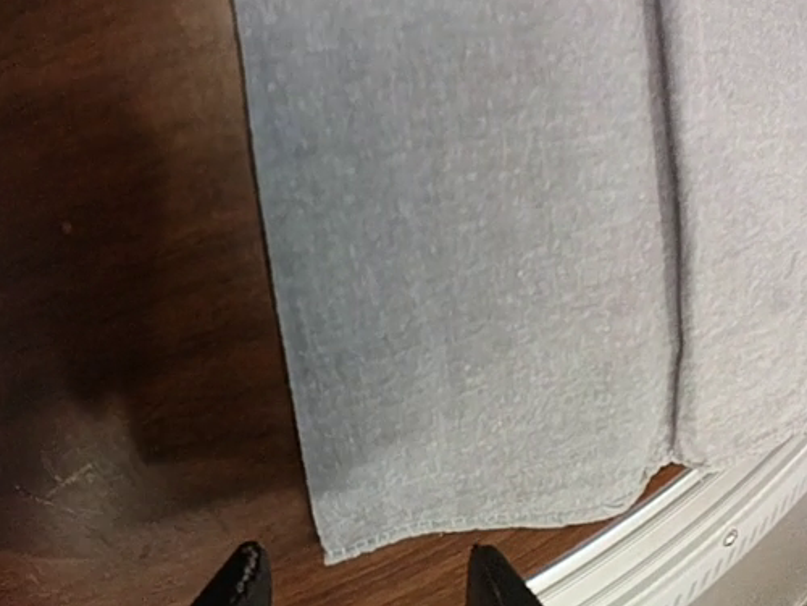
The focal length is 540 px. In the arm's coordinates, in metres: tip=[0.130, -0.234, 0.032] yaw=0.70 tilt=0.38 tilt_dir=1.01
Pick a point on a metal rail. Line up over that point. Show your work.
Metal rail: at (736, 540)
Where the gripper would land: (324, 486)
Offset right in the image ≈ 0.229 m
Offset up in the image ≈ -0.122 m
Image right, in the arm's axes = (cos(yaw), sin(yaw)) = (cos(0.70), sin(0.70)) = (0.765, 0.644)
Image up, in the arm's axes = (-sin(yaw), cos(yaw)) = (-0.644, 0.765)
Move = offset right × image right + offset up × image up = 0.229 × (0.765, 0.644) + (-0.122) × (-0.644, 0.765) = (0.254, 0.054) m
New position = tip + move = (0.130, -0.234) + (0.254, 0.054) = (0.384, -0.180) m
Distance to move = √(0.254² + 0.054²) = 0.260 m
Lined up already (within 0.02 m)? 0.260 ≥ 0.02, so no
